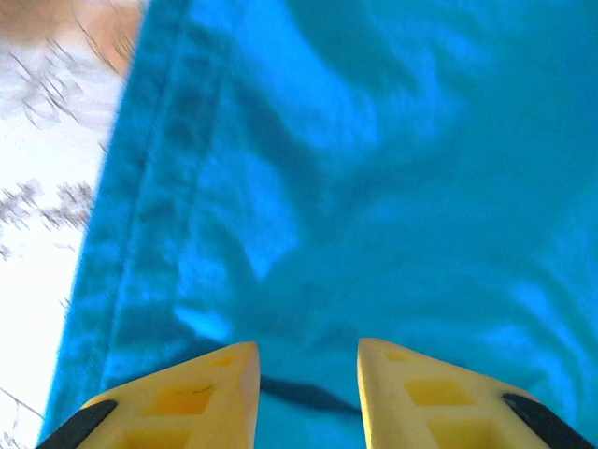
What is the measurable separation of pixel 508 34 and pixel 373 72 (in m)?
0.114

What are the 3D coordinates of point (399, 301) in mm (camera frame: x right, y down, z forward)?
(56, 44, 210)

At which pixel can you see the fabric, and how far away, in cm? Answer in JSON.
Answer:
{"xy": [374, 187], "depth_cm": 19.2}

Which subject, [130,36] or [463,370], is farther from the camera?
[130,36]

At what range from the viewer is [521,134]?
0.247 metres

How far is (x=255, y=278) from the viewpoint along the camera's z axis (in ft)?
0.550

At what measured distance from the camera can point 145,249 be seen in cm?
14.4

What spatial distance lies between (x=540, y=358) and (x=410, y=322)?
14.9 centimetres

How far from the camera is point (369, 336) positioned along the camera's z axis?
0.203 meters

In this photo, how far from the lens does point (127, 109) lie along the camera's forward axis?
0.136 m

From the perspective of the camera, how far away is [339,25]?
17.3 centimetres

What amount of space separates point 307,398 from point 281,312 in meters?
0.051

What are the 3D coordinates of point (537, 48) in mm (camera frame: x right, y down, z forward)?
(160, -120, 245)

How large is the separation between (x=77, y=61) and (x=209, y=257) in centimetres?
8.8

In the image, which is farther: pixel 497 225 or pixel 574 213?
pixel 574 213

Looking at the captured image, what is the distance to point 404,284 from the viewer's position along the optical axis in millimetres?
210

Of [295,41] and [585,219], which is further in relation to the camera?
[585,219]

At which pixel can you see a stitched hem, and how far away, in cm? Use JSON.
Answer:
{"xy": [159, 187], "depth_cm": 14.4}

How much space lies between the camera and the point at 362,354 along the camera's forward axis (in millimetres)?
85
